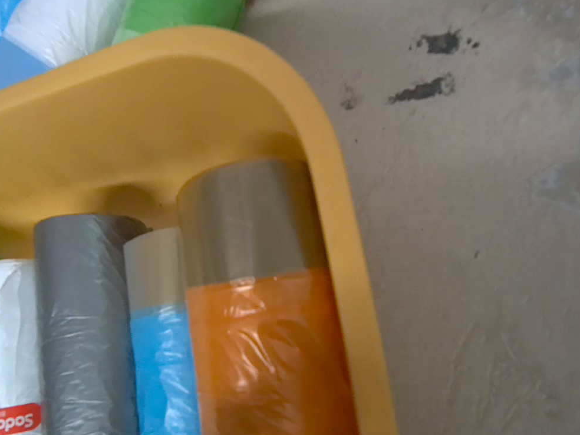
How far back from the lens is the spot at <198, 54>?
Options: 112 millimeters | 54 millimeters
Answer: 112 millimeters
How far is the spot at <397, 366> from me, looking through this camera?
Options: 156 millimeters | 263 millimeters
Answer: 156 millimeters
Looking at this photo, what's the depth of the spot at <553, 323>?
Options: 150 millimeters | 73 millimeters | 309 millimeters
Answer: 150 millimeters
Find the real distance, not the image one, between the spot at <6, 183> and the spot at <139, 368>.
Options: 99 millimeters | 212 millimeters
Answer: 99 millimeters
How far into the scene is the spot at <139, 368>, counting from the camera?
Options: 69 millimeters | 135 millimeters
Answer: 135 millimeters
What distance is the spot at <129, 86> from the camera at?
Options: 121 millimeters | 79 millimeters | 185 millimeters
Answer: 121 millimeters
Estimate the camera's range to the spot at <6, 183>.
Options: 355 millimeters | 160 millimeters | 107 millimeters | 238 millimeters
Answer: 160 millimeters
